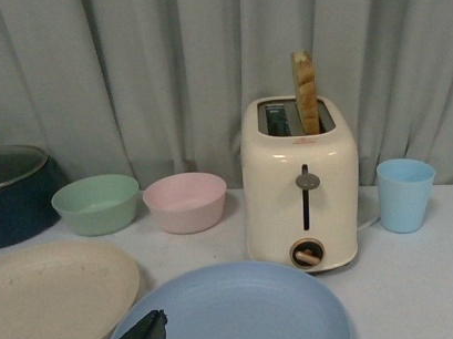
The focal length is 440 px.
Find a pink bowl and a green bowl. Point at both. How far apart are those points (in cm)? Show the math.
Pink bowl: pixel (195, 191), depth ≈ 68.2 cm
Green bowl: pixel (82, 199), depth ≈ 66.5 cm
Difference in the image plane ≈ 16.9 cm
Depth difference = 68.2 - 66.5 = 1.7 cm
Straight-line distance = sqrt(difference in the image plane^2 + depth difference^2) = sqrt(16.9^2 + 1.7^2) = 17.0 cm
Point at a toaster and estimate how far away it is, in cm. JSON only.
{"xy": [300, 177], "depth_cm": 45.1}
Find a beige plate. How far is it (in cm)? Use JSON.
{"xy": [30, 314], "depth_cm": 47.6}
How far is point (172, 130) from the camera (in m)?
0.649
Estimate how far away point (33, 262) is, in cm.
54.5
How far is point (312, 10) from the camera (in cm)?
56.9
